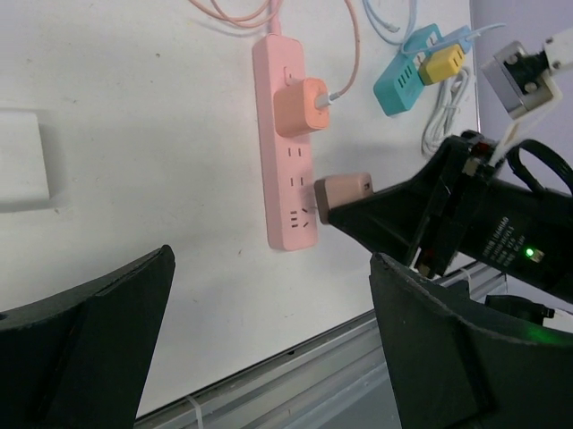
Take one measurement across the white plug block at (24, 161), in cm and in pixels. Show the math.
Real size ≈ 5.3 cm
Endpoints: (24, 113), (24, 204)
Apparent size = 204 - 113 = 91 px
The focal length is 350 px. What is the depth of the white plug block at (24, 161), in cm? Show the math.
Distance = focal length × real size / apparent size = 350 × 5.3 / 91 = 20.4 cm
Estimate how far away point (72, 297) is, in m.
0.09
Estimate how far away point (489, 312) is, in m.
0.09
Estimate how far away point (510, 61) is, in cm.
19.7
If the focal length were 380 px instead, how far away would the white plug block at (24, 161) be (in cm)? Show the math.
Distance = focal length × real size / apparent size = 380 × 5.3 / 91 = 22.1 cm
